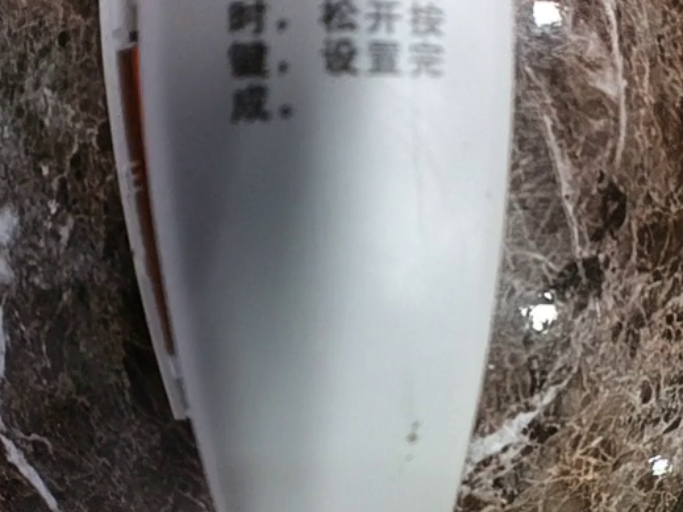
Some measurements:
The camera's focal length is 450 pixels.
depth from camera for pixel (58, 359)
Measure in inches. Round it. about 3 inches
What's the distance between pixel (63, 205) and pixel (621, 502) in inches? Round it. about 7 inches
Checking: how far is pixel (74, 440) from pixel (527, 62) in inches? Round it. about 5 inches
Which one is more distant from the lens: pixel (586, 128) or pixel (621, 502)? pixel (621, 502)
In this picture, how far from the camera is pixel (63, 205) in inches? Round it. about 3 inches
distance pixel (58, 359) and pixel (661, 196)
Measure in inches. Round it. about 6 inches
